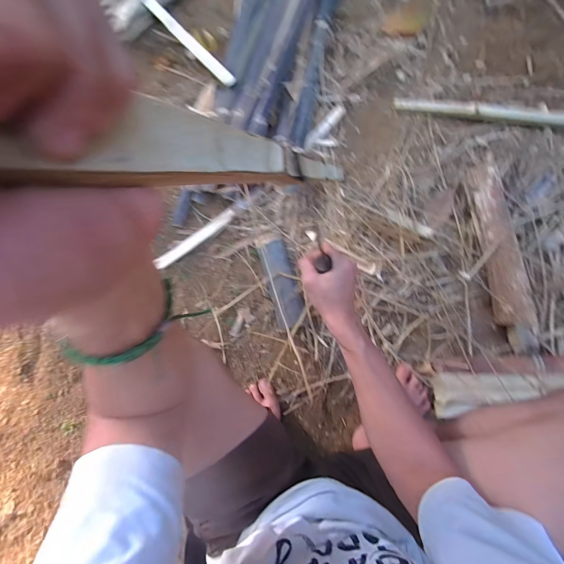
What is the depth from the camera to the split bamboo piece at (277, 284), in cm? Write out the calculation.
Edge pixels: (268, 241), (292, 328)
Real span parallel to the image plane: about 22.7 cm
Span in pixels = sqrt((292 - 268)^2 + (328 - 241)^2) = 90 px
Focal length: about 300 px
Depth = focal length * real span / span in pixels = 300 * 22.7 / 90 = 75.7 cm
